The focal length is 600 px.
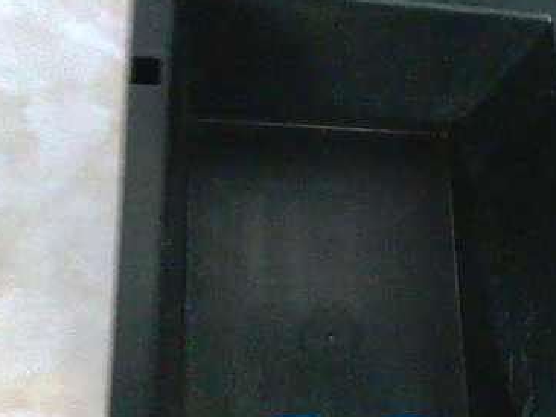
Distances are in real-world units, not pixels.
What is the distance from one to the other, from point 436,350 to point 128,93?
5.30 inches

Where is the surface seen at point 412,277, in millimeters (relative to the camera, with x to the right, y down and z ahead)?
(49, 25, 214)

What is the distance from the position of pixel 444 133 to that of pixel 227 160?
82mm

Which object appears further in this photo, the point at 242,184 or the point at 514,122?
the point at 242,184

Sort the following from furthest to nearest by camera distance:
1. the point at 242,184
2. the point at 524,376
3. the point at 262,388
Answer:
the point at 242,184, the point at 262,388, the point at 524,376

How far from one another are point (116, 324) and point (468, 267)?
0.421 ft

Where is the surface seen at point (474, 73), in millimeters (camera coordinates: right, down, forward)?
(62, -43, 187)

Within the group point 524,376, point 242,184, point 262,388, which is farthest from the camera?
point 242,184

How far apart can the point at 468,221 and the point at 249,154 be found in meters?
0.082

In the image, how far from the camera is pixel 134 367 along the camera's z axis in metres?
0.123

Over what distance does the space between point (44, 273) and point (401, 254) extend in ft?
0.400

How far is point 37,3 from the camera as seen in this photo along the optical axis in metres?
0.234

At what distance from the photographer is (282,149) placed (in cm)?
22.4

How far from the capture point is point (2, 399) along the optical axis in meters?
0.192

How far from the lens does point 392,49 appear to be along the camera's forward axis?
7.01 inches

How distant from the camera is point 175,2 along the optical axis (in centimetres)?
15.1

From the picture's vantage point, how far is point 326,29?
170mm

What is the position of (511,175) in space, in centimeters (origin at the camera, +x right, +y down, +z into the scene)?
(7.1, -1.0, 17.8)

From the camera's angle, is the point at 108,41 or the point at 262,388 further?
the point at 108,41

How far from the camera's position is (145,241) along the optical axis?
0.131 meters

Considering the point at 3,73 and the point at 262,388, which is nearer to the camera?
the point at 262,388

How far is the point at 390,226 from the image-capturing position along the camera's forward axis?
0.219m

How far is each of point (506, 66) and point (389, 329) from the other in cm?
9.6
